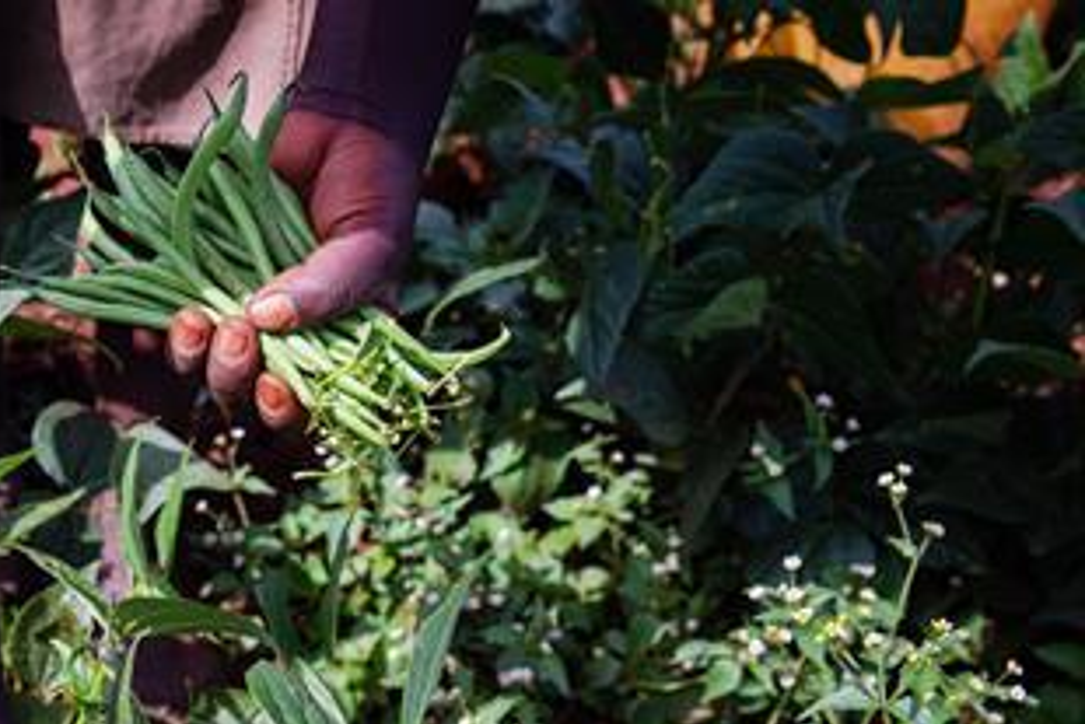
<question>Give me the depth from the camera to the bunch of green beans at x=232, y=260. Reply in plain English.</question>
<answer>107 cm from the camera.</answer>
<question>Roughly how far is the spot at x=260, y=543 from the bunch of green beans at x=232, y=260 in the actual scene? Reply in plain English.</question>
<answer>The distance is about 27 cm.</answer>
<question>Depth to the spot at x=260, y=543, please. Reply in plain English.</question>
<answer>132 cm from the camera.</answer>
